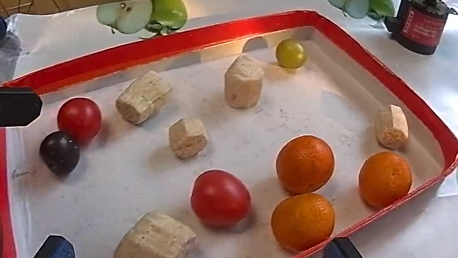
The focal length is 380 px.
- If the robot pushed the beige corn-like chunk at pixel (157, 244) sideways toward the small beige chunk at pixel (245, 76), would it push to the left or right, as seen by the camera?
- Right.
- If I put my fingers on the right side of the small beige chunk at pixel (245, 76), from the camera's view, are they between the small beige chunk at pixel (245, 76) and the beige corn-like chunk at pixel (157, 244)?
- No.
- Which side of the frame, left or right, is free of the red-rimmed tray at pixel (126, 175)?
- Right.
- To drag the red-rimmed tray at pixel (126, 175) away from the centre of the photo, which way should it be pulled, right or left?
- Left.
